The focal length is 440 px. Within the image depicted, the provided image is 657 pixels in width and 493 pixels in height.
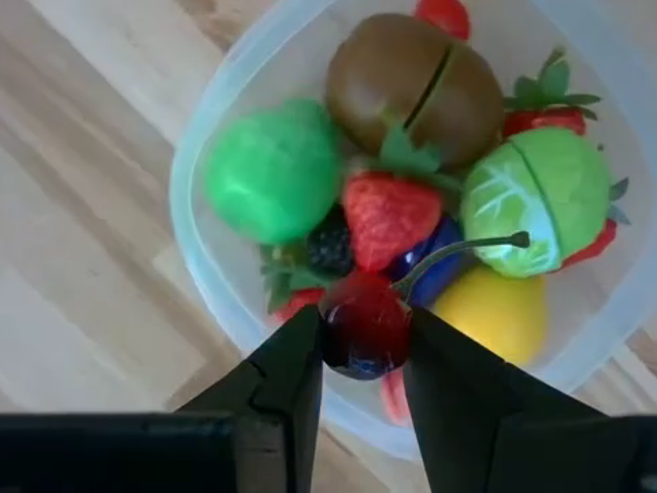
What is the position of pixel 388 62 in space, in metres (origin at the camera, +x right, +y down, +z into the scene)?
(0.020, -0.062, 0.149)

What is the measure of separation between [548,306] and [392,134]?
0.118 m

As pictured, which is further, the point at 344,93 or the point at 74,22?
the point at 74,22

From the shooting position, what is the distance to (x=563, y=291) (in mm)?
208

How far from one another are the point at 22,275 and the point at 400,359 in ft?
0.579

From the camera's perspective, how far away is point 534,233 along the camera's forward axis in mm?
145

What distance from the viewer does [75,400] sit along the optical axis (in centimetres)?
19.5

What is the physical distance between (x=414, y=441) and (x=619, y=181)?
15.6cm

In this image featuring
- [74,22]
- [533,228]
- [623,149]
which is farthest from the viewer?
[623,149]

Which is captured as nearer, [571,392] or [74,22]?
[74,22]

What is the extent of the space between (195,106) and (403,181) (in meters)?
0.097

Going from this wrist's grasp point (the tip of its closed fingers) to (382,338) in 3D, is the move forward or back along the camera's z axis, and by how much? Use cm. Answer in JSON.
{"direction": "back", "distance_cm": 1.8}

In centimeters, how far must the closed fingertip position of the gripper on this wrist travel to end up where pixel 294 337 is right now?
3.0

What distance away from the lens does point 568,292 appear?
0.684 ft

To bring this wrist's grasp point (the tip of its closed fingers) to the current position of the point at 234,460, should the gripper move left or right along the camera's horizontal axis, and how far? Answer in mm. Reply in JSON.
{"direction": "left", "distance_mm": 18}

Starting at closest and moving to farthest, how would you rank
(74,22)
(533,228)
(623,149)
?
(533,228) < (74,22) < (623,149)

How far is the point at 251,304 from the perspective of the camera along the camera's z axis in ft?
0.649

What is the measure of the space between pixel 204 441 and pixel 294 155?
123mm

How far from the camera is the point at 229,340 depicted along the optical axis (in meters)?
0.198

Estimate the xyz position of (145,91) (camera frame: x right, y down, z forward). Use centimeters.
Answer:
(-7.8, -6.6, 18.9)

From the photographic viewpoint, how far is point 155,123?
0.190m

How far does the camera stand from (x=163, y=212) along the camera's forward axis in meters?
0.192

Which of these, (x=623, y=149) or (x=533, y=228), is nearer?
(x=533, y=228)

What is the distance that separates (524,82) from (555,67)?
1.1 cm

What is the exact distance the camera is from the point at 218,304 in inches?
7.73

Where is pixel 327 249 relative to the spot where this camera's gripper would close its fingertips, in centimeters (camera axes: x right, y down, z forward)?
(-1.1, -1.9, 5.2)

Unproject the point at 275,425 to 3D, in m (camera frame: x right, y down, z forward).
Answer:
(-0.006, 0.021, 0.052)
